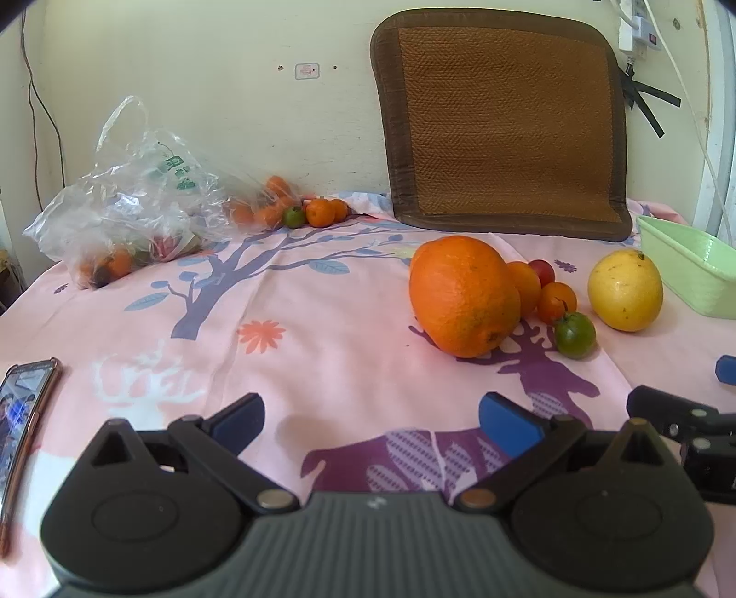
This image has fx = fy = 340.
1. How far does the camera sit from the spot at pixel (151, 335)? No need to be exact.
approx. 22 centimetres
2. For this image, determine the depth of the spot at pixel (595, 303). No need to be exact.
approx. 22 centimetres
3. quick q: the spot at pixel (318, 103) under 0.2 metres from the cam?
nope
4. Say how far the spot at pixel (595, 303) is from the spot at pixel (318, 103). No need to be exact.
approx. 43 centimetres
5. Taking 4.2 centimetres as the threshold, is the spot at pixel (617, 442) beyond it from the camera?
yep
